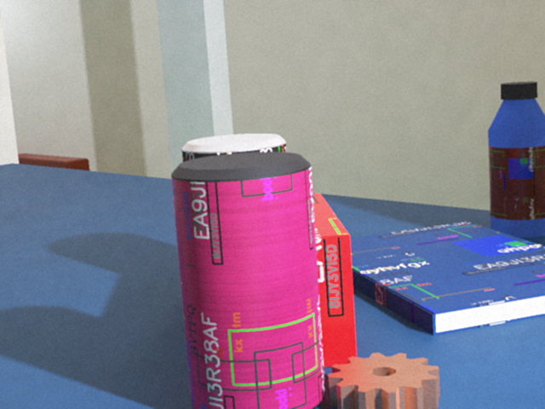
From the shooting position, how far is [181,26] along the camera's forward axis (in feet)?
6.040

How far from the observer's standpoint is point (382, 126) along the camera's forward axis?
3.194m

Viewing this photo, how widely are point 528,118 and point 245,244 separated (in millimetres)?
423

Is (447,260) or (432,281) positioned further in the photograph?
(447,260)

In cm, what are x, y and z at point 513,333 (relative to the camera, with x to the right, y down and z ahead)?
(14.0, 7.5, 52.4)

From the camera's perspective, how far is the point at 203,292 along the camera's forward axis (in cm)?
41.0

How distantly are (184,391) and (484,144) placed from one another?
3.029 meters

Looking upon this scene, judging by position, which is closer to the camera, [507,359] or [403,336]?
[507,359]

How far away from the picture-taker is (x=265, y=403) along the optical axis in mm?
413

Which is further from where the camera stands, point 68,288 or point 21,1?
point 21,1

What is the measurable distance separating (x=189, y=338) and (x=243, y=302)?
0.039 meters

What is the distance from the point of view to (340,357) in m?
0.490

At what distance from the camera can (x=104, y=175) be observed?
4.404 ft

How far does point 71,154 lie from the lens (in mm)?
2803

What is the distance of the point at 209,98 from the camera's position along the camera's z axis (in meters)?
1.817

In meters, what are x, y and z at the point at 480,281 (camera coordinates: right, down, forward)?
(0.135, 0.050, 0.586)

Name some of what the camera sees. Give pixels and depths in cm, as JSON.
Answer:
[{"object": "bottle", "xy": [518, 163], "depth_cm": 74.9}, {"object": "gear", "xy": [384, 383], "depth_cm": 42.3}]

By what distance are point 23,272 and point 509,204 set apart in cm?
41.4
